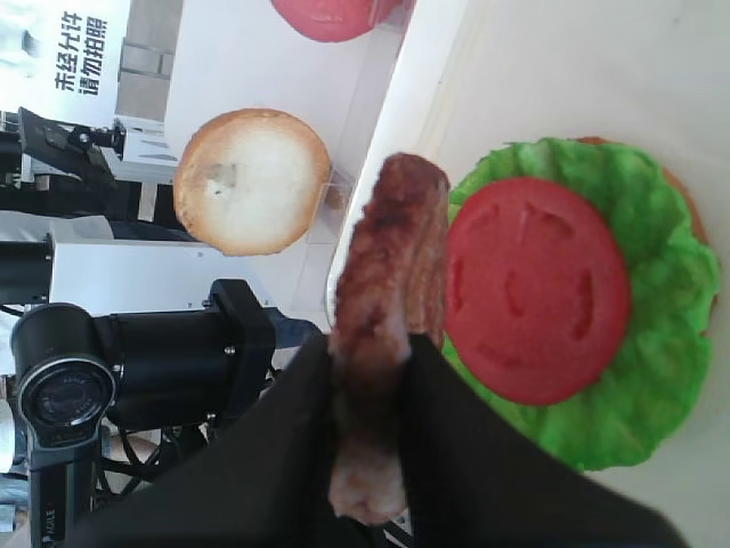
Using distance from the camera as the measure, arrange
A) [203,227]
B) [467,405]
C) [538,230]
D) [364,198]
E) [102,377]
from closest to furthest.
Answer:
[467,405]
[538,230]
[364,198]
[203,227]
[102,377]

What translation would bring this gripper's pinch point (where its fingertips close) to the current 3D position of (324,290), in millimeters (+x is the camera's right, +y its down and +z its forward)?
(-26, -4, 219)

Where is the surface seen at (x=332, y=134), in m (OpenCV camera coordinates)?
(-0.023, -0.080, 0.364)

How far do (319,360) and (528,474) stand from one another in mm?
46

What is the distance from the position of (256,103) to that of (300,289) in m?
0.186

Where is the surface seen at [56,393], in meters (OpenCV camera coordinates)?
(-0.220, 0.097, 0.397)

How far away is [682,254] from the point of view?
16.8cm

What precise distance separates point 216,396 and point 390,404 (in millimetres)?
414

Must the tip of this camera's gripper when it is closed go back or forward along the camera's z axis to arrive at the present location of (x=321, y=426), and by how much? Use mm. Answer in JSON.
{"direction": "back", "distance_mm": 29}

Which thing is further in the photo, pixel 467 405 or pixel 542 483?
pixel 467 405

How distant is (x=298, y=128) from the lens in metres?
0.339

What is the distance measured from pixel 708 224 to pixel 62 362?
1.315ft

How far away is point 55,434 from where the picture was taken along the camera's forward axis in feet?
1.332

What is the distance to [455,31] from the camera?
0.916 ft

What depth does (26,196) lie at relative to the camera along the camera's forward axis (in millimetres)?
1892

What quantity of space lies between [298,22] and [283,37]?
16.0 cm

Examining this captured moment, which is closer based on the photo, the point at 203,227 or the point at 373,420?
the point at 373,420

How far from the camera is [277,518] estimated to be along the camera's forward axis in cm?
5.6

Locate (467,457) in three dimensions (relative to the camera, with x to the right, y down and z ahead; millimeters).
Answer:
(13, 26, 72)

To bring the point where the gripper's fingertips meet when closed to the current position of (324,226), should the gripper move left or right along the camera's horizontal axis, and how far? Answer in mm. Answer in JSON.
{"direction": "left", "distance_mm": 27}

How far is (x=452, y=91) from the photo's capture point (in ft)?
0.921

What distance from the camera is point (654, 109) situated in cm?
19.6

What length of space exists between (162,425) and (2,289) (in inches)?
22.10

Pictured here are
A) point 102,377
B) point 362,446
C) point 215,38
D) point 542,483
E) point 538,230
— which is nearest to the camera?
point 542,483

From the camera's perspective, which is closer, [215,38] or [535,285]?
[535,285]

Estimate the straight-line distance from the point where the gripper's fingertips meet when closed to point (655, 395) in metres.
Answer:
0.102

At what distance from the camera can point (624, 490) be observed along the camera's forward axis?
0.201m
